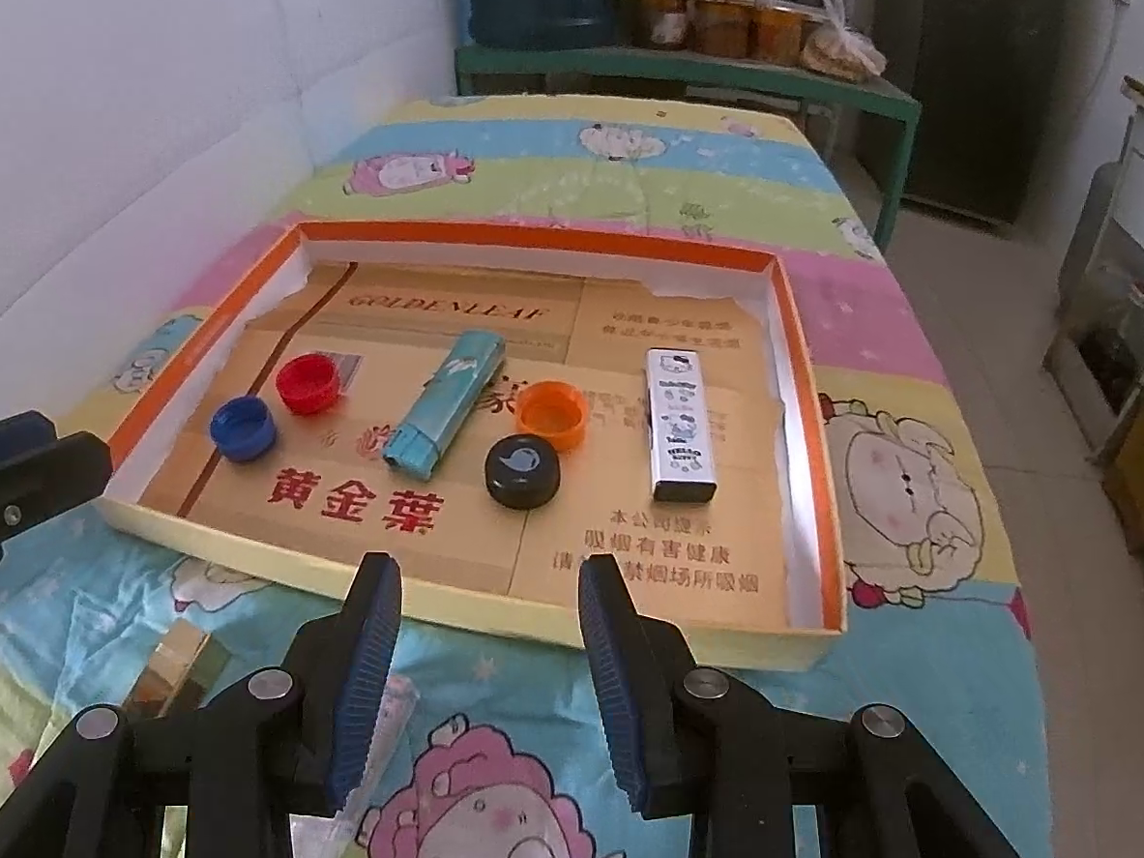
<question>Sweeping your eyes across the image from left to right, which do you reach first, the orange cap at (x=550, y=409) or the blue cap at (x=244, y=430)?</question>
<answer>the blue cap</answer>
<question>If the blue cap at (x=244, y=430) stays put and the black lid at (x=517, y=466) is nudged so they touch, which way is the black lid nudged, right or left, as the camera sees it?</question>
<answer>left</answer>
